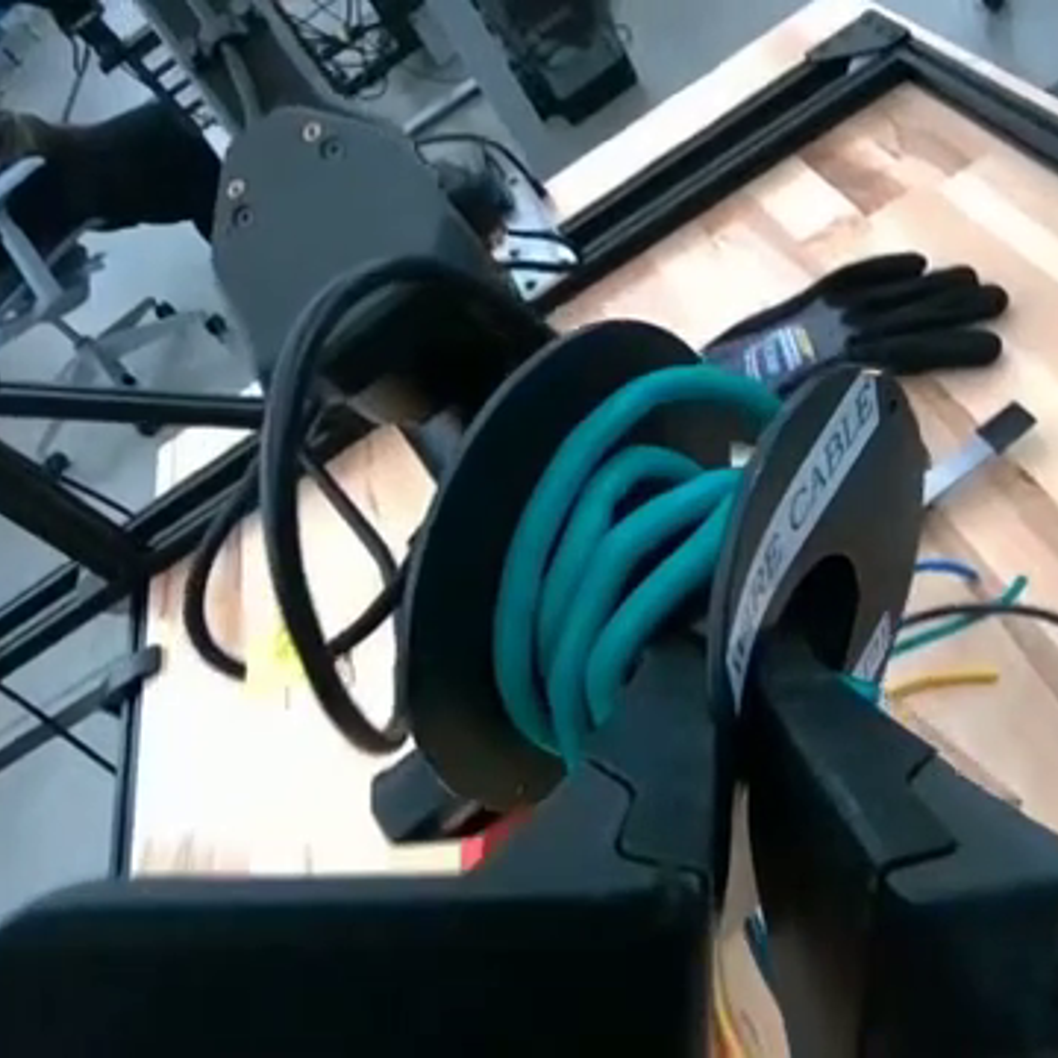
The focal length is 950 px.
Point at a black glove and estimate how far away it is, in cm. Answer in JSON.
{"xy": [891, 295], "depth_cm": 56.4}
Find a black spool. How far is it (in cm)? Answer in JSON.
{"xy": [456, 603], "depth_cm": 11.5}
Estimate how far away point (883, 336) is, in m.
0.55
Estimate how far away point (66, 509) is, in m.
0.74
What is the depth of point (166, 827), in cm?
61.7
